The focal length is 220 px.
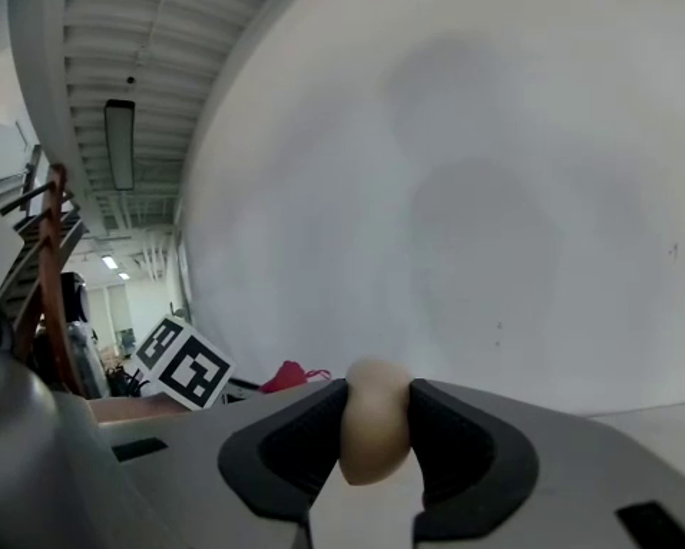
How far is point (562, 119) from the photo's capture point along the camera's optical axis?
149mm

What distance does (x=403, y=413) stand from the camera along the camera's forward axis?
0.09 metres

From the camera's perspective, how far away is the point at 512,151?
8.13 inches

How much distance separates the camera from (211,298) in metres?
1.41

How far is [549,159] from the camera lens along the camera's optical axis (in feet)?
0.57

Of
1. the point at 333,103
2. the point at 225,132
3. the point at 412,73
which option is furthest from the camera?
the point at 225,132

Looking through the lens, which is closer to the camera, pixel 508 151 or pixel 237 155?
pixel 508 151

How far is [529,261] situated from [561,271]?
0.142 feet

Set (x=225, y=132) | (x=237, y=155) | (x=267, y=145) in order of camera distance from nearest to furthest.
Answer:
1. (x=267, y=145)
2. (x=237, y=155)
3. (x=225, y=132)

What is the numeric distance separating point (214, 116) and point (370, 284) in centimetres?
164.4

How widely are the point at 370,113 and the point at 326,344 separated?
0.52 metres

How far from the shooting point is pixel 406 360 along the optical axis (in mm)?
364

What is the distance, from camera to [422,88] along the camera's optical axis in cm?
27.8

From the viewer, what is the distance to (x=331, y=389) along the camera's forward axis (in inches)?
3.77

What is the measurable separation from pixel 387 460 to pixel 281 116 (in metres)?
0.78

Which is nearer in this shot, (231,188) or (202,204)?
(231,188)

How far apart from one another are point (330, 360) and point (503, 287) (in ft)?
1.40

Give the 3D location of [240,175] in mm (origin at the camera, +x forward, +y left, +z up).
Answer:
(824, 427, 395)

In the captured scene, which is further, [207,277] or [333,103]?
[207,277]

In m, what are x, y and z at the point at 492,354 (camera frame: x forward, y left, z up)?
(0.255, -0.212, -0.120)

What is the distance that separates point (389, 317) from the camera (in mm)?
382

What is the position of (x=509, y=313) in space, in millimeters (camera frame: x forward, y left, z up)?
(236, -223, -55)

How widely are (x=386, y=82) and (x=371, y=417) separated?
0.49m
